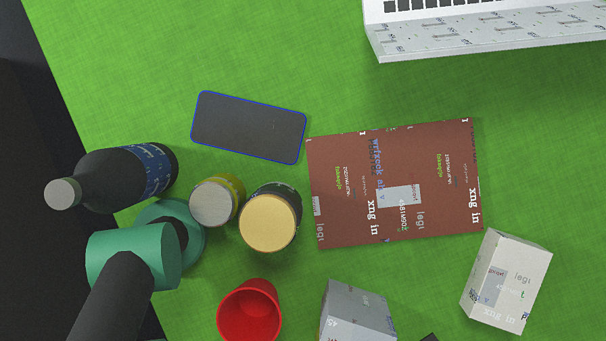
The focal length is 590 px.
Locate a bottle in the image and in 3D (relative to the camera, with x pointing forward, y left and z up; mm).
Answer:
[115,178], at (647, 206, -9)

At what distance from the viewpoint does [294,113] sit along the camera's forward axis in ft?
2.753

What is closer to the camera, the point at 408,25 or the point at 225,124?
the point at 408,25

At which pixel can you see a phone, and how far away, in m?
(247,127), 0.844 m

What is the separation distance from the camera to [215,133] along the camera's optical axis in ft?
2.779

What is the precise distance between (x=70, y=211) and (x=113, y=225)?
0.110 m

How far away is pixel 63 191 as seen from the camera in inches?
22.20

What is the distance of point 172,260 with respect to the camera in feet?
2.297

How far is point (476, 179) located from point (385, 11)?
0.878 feet

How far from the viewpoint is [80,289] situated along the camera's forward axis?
1.378 m

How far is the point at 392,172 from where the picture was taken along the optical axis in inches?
32.97

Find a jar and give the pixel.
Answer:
(270,217)

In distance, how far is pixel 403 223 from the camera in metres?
0.843

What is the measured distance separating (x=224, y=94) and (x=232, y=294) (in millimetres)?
285

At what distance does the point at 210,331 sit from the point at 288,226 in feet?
0.860

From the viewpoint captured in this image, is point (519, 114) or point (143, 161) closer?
point (143, 161)

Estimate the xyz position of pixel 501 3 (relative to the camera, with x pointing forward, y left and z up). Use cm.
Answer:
(80.9, -27.2, 23.0)

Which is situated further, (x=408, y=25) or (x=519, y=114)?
(x=519, y=114)

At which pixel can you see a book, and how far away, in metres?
[395,183], 0.839 metres

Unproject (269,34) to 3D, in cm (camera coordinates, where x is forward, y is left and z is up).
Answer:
(83.9, 4.8, 19.4)

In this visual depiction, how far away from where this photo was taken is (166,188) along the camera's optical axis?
840mm
